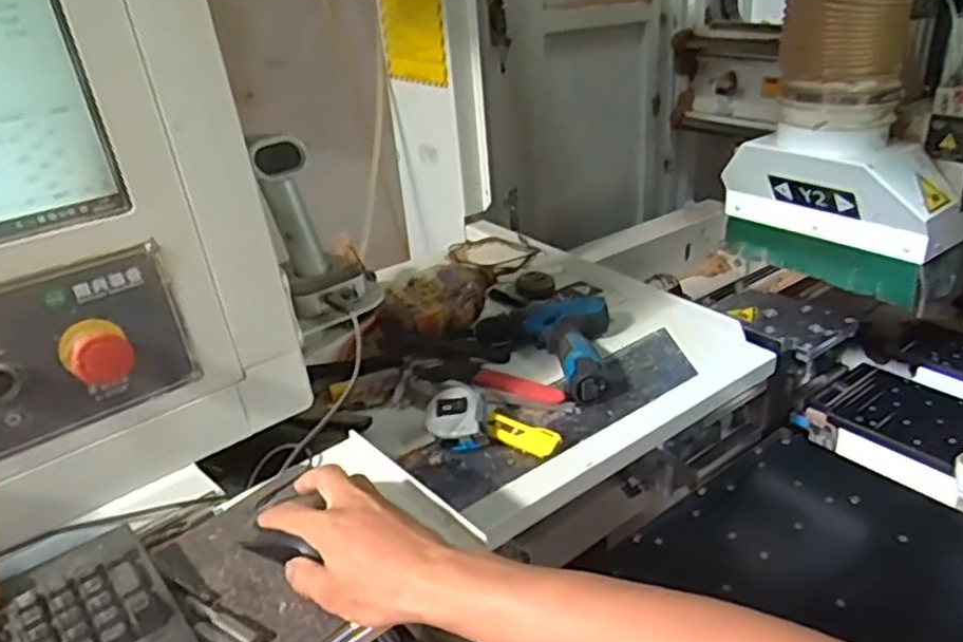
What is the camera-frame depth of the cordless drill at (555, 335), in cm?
98.9
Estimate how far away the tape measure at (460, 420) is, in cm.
84.1
